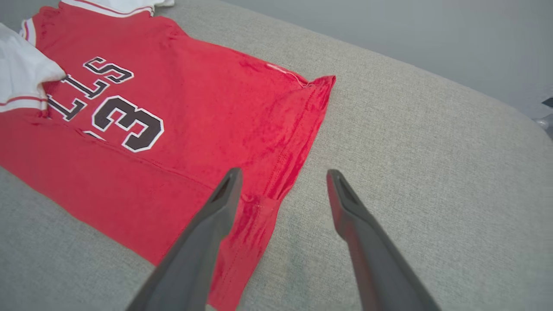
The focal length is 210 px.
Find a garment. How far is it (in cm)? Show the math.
Position in the image: (207, 112)
Opposite edges: (90, 225), (183, 30)
Size in the image = √((183 - 90)² + (225 - 30)²) = 216 px
True size ≈ 25.9 cm
Depth = focal length × true size / size in the image = 210 × 25.9 / 216 = 25.2 cm
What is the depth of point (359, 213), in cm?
7.9
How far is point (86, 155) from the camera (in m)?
0.217
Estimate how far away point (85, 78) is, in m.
0.252
